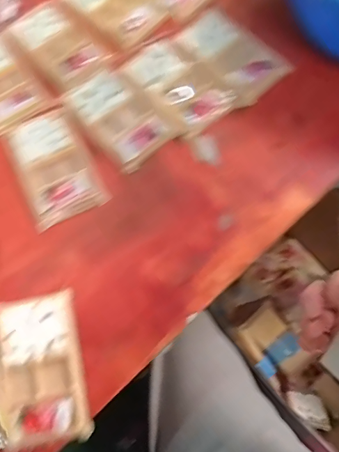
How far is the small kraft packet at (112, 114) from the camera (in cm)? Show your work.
Opposite edges: (82, 83), (152, 153)
Actual span ≈ 11.8 cm
Apparent span = sqrt((152 - 82)^2 + (153 - 83)^2) = 99 px
Focal length ≈ 420 px
Distance = focal length * actual span / apparent span = 420 * 11.8 / 99 = 50.1 cm
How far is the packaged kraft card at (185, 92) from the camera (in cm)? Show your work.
Opposite edges: (140, 50), (216, 119)
Actual span ≈ 12.4 cm
Apparent span = sqrt((216 - 140)^2 + (119 - 50)^2) = 103 px
Distance = focal length * actual span / apparent span = 420 * 12.4 / 103 = 50.6 cm
